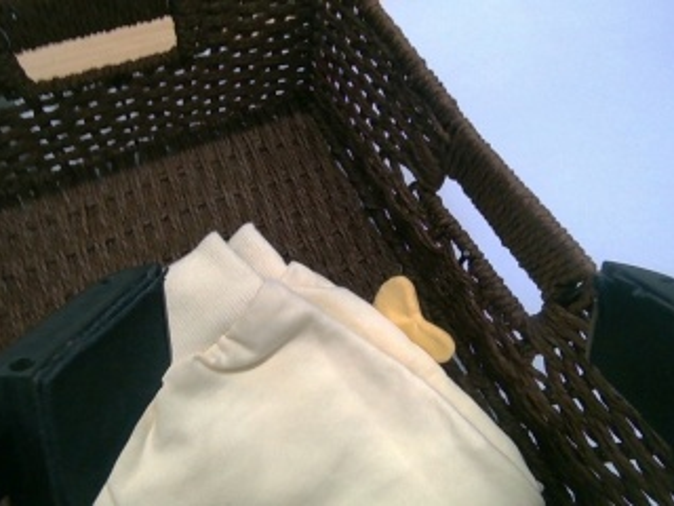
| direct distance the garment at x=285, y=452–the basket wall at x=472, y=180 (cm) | 15 |
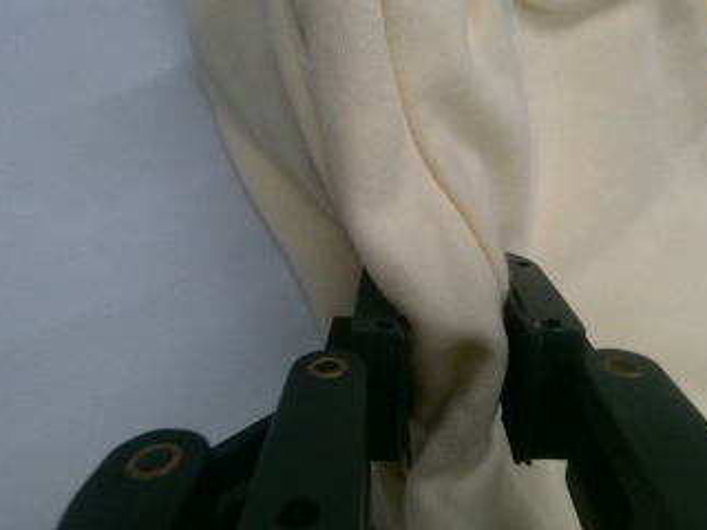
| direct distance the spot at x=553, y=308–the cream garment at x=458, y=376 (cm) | 2 |
